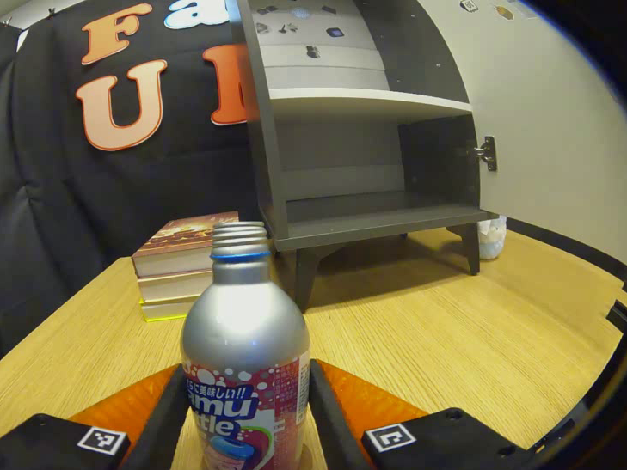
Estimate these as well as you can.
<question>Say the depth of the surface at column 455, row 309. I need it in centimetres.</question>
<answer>37.0 cm.</answer>
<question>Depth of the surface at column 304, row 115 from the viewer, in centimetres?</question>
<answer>44.2 cm.</answer>
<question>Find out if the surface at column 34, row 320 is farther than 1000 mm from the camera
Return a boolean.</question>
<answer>False</answer>
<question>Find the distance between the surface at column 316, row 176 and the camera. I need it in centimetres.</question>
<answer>59.6 cm.</answer>
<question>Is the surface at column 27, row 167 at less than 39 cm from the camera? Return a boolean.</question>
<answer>False</answer>
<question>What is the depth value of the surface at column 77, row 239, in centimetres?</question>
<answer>66.0 cm.</answer>
